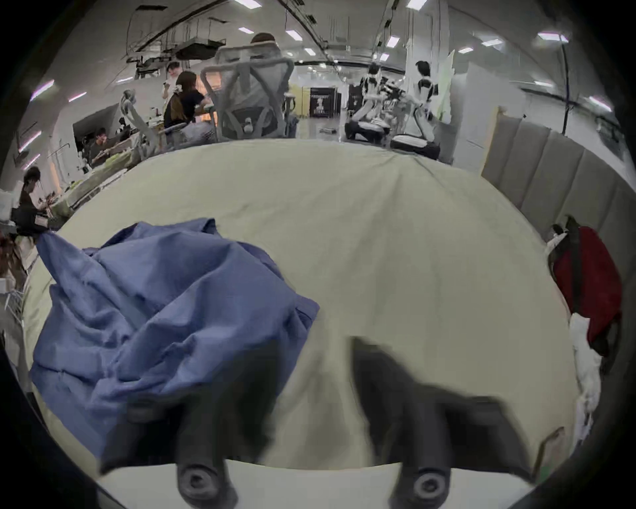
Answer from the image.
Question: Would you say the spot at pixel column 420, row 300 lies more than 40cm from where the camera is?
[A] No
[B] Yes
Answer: A

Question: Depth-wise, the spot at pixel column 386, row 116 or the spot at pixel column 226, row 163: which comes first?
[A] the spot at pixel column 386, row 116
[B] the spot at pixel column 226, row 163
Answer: B

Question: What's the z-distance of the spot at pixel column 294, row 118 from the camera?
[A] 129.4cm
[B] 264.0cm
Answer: A

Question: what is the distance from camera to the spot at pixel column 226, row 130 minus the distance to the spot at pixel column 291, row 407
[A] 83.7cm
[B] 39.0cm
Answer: A

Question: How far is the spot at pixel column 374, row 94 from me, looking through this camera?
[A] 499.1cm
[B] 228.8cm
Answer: B

